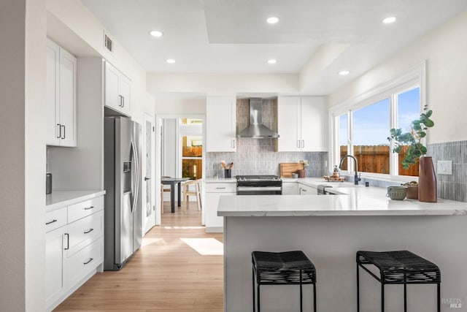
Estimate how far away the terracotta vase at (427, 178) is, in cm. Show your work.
Edges: (427, 155), (427, 202)
True size ≈ 32.8 cm
Size in pixels = 202 - 155 = 47 px
Focal length ≈ 320 px
Depth = focal length · true size / size in pixels = 320 · 32.8 / 47 = 223.3 cm
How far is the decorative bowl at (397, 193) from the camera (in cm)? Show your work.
Edges: (387, 192), (407, 192)
True size ≈ 15.1 cm
Size in pixels = 407 - 387 = 20 px
Depth = focal length · true size / size in pixels = 320 · 15.1 / 20 = 241.6 cm
